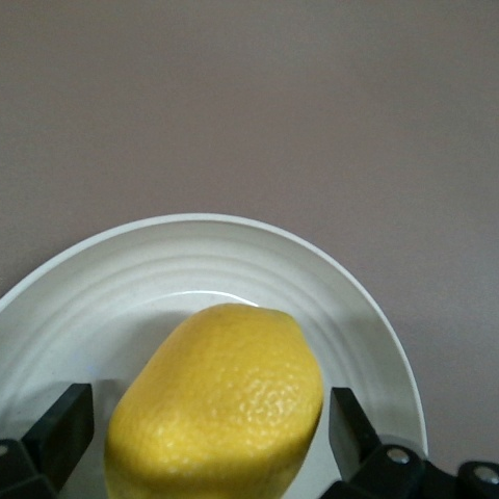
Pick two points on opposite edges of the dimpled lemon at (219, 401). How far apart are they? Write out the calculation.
True span ≈ 6.6 cm
Edges: (120, 401), (323, 401)
Apparent span = 323 − 120 = 203 px
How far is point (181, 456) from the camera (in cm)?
11.1
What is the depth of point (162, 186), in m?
0.183
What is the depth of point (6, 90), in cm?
16.6
